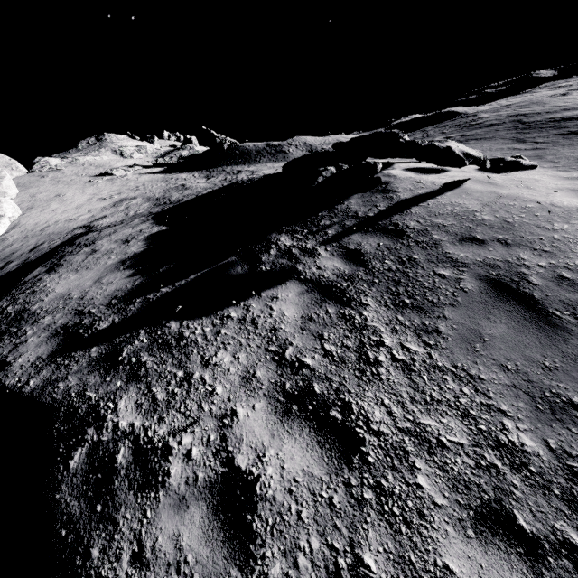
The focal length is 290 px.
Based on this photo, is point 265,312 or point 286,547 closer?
point 286,547

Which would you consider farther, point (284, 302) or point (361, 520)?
point (284, 302)

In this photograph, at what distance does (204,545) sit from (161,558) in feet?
1.02

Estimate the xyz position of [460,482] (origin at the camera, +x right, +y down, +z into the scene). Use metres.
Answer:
(1.41, 1.59, 2.38)

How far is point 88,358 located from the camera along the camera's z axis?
3.80m

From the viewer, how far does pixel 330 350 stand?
3580 mm

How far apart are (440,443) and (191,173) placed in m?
38.2

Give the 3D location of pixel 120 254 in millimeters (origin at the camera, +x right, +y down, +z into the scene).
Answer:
(-4817, -994, 8266)

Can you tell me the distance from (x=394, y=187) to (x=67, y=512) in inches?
317

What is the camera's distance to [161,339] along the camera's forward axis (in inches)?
152

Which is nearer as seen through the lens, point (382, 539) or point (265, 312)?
point (382, 539)

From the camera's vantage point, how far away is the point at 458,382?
314 cm

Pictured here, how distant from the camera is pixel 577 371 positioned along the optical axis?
301cm

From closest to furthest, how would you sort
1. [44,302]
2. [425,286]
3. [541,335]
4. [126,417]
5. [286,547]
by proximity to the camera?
[286,547], [126,417], [541,335], [425,286], [44,302]

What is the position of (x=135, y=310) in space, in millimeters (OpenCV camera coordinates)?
(-2537, 350, 4762)

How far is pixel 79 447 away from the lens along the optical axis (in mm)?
2756

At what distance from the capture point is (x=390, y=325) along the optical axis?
389 cm

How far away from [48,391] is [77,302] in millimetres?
2849

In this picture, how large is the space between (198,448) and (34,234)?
22690 mm

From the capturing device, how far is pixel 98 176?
117 feet

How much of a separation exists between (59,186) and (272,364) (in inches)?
1536

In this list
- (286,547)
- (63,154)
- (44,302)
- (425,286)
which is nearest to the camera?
(286,547)

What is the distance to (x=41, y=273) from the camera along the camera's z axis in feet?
26.6
